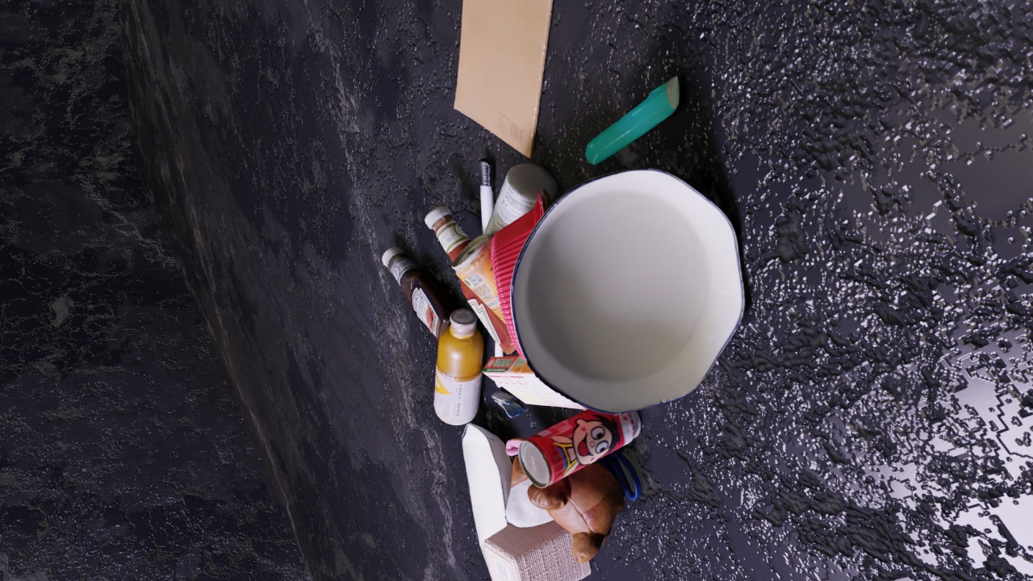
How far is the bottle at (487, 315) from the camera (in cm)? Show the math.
Edge pixels: (434, 208), (512, 354)
True span ≈ 20.6 cm
Span in the image = √((512 - 434)² + (354 - 208)²) = 166 px
Focal length ≈ 740 px
Depth = focal length · true span / span in the image = 740 · 20.6 / 166 = 91.8 cm
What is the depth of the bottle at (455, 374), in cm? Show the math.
Edge pixels: (465, 308), (454, 425)
True span ≈ 16.9 cm
Span in the image = √((465 - 454)² + (425 - 308)²) = 118 px
Depth = focal length · true span / span in the image = 740 · 16.9 / 118 = 106.0 cm
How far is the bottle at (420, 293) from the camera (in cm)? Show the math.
Edge pixels: (386, 249), (447, 326)
True span ≈ 14.8 cm
Span in the image = √((447 - 386)² + (326 - 249)²) = 98 px
Depth = focal length · true span / span in the image = 740 · 14.8 / 98 = 111.8 cm
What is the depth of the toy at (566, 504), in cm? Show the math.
Edge pixels: (510, 499), (623, 499)
True span ≈ 13.6 cm
Span in the image = 623 - 510 = 113 px
Depth = focal length · true span / span in the image = 740 · 13.6 / 113 = 89.1 cm
